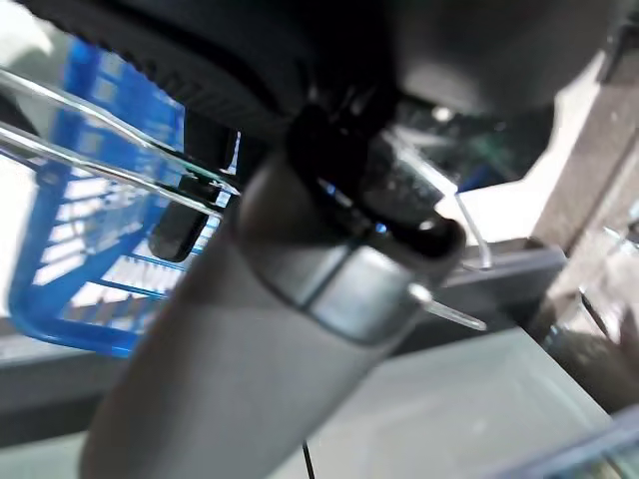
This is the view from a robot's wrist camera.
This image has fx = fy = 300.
- Checking: how far is the point at [554, 254] from my camera right now, in meters? Format: JSON
- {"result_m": 0.817}
- Say the depth of the point at [588, 450]. Use meters. Format: JSON
- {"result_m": 0.488}
- the depth at the point at [334, 425], in meters? Format: JSON
- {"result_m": 0.668}
- Going by depth from the camera, is the point at [499, 207] the nearer one relative to the point at [395, 449]? Format: JSON
- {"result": false}
- need distance the point at [395, 449] to the point at [554, 254]
Use meters. Format: JSON
- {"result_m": 0.662}
- Please report the distance between the lens and the point at [588, 166]. Use meters. Format: JSON
- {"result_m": 0.740}
- Guess how far the point at [458, 403] is from the lens. Use meters. Format: JSON
- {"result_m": 0.727}
- how far the point at [588, 166] from the point at [499, 207]
Use meters. Format: JSON
- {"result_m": 0.216}
